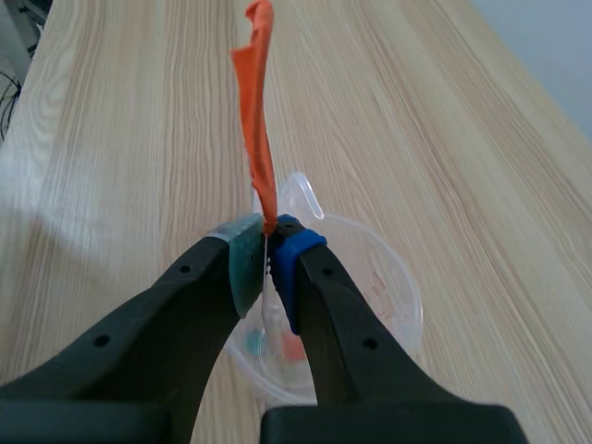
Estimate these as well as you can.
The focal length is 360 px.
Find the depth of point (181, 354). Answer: About 8.1 centimetres
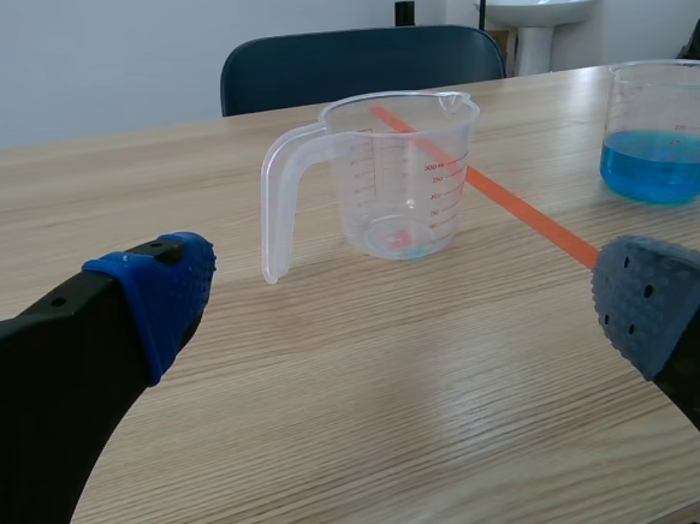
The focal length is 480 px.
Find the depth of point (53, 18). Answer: About 109.3 centimetres
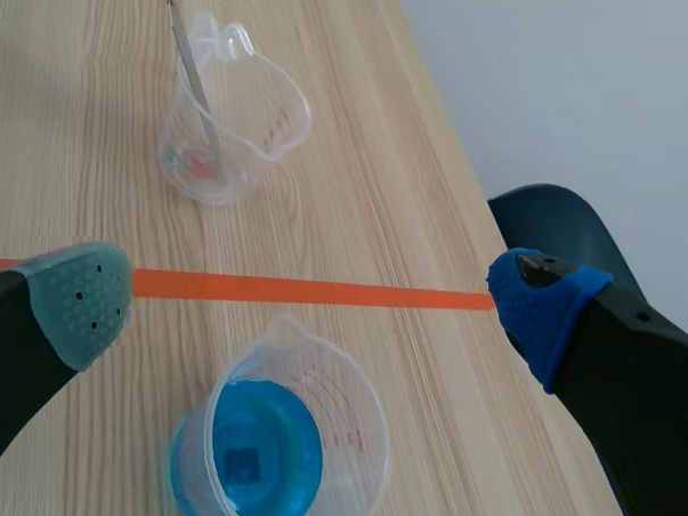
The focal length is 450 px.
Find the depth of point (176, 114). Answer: About 28.1 centimetres
